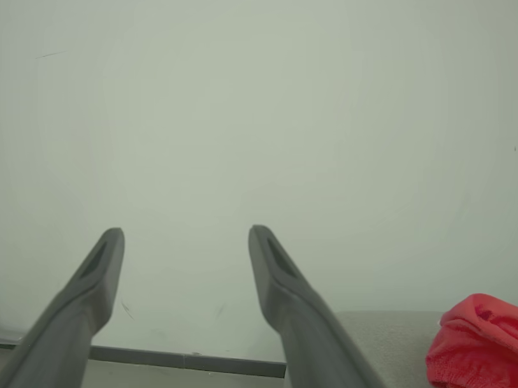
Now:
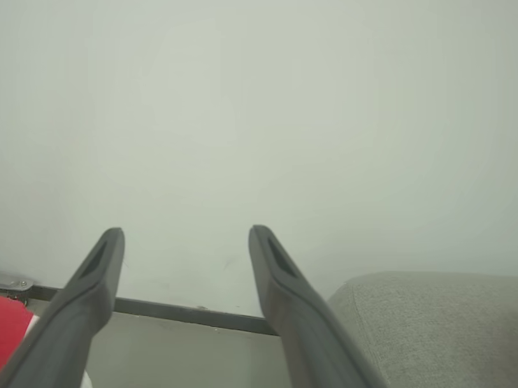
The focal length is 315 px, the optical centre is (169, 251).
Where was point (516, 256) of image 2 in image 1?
[445, 295]
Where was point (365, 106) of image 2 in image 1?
[313, 188]
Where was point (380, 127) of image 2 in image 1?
[326, 202]
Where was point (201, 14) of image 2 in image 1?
[188, 125]
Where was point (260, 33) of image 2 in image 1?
[232, 138]
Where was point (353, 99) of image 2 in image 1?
[304, 183]
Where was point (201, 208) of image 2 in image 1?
[192, 266]
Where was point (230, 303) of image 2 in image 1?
[222, 348]
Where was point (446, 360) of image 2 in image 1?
[377, 371]
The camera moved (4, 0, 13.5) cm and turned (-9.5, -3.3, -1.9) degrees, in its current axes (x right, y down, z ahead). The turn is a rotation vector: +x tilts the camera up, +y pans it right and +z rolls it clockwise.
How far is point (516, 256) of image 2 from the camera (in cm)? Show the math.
Same point in image 1: (445, 295)
Lens distortion: too large to triangulate
Depth by eye ~ 56.2 cm
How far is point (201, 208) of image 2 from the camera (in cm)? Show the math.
Same point in image 1: (192, 266)
Lens distortion: small
Corrected for the turn = (192, 266) rotated by (9.5, 3.3, 1.9) degrees = (211, 215)
Shift in x = 211 - 201 = 10 px
Pixels from centre = 211 - 169 = 42 px
Depth = (focal length * move right - pixels from centre * move ahead) / shift = (315 * 4 - 42 * 13.5) / 10 = (1260 - 567) / 10 = 693 / 10 = 69.3 cm
